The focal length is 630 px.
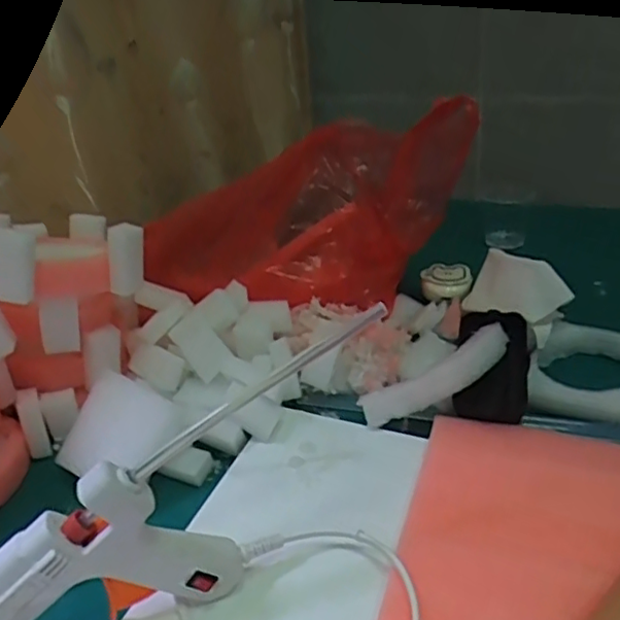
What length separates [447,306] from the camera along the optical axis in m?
0.57

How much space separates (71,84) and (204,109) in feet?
0.85

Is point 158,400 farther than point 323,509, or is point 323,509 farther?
point 158,400

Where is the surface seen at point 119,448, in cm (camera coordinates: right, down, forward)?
(-13.0, 9.5, 43.1)

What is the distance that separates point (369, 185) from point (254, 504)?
0.934 feet

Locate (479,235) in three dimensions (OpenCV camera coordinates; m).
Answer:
(0.185, -0.081, 0.687)

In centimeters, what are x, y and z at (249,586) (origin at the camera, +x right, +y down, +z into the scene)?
(-3.4, 15.6, 35.6)

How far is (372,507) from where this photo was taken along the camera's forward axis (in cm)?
39.3

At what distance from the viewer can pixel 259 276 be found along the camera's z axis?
551 millimetres

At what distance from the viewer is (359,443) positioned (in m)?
0.45

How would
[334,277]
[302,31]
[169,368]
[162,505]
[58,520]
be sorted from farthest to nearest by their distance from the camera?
[302,31], [334,277], [169,368], [162,505], [58,520]

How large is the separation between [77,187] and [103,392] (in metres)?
0.33

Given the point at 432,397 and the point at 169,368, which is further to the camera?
the point at 169,368

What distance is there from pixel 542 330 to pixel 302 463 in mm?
223

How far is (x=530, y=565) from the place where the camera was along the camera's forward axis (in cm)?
34.5

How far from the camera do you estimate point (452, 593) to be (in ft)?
1.09

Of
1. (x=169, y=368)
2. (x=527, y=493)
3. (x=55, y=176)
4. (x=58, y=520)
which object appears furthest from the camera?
(x=55, y=176)

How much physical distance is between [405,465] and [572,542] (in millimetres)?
118

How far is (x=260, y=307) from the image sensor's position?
0.51 m

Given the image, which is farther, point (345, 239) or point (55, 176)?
point (55, 176)

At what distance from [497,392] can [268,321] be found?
185 millimetres

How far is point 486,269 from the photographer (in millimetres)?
543

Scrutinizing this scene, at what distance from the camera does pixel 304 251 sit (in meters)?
0.54
